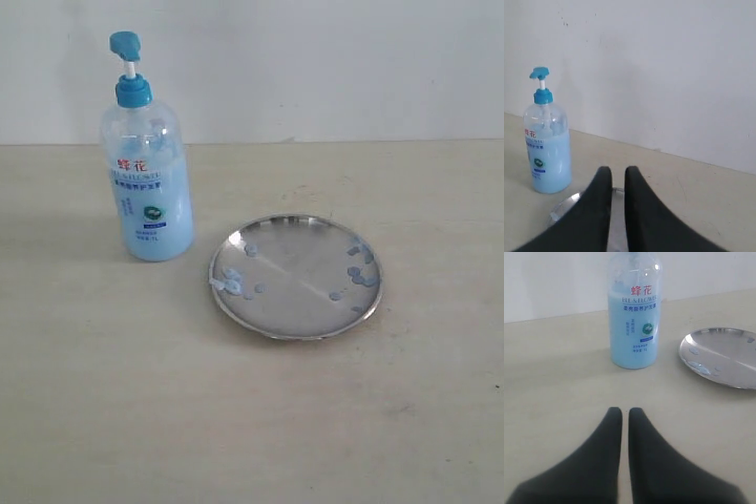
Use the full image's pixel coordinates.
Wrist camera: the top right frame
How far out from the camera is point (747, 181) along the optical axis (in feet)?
2.059

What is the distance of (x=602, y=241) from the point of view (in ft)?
0.212

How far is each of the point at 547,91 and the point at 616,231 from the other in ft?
0.979

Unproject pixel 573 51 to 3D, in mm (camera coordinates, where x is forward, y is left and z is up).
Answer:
(705, 156, 207)

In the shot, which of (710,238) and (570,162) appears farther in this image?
(570,162)

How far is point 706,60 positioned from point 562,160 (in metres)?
0.385

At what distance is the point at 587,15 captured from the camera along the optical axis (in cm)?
64.5

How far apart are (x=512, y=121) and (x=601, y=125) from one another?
0.350 m

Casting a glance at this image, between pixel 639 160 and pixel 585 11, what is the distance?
16.23 inches

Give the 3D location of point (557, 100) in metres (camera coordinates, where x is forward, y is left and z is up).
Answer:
(0.803, 0.226, 0.081)

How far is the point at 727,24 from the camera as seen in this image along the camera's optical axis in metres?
0.530

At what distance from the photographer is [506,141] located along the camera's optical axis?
2.542ft

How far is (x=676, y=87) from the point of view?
0.631 meters

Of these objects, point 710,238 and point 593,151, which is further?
point 593,151

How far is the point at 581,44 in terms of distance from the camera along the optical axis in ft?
2.255

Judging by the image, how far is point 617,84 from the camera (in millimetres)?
692

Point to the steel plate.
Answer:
[566,207]

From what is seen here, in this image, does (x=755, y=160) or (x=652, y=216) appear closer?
(x=652, y=216)
